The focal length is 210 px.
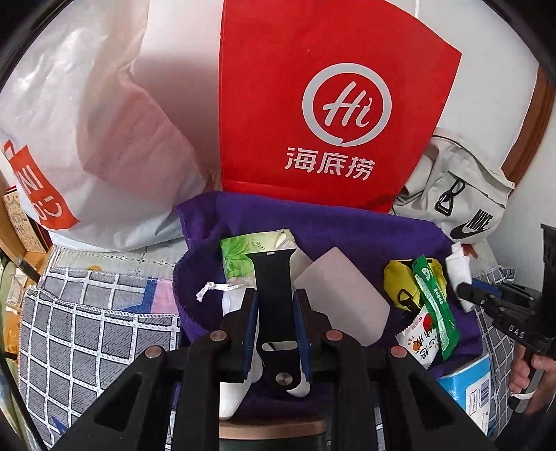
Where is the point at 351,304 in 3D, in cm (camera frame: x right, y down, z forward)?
(5.9, 4.9, 15.0)

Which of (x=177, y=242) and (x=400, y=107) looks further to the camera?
(x=177, y=242)

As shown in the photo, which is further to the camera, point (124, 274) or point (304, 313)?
point (124, 274)

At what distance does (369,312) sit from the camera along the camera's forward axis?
0.150 metres

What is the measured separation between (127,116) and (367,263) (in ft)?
0.922

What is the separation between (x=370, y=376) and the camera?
0.063 m

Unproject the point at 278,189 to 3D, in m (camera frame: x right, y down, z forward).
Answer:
(0.004, -0.057, 0.232)

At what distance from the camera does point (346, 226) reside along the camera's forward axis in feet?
0.823

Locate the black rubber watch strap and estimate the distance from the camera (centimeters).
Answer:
[275,288], 12.6 centimeters

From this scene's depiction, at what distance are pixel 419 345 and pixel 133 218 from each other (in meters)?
0.308

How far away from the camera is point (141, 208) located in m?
0.163

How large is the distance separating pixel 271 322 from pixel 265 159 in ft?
0.502

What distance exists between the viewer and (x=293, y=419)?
10.2 centimetres

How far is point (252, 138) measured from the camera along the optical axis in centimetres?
18.1

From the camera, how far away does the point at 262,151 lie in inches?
7.59

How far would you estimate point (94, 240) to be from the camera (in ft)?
0.524

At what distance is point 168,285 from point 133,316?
5.0 centimetres

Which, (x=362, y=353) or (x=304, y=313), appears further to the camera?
(x=304, y=313)
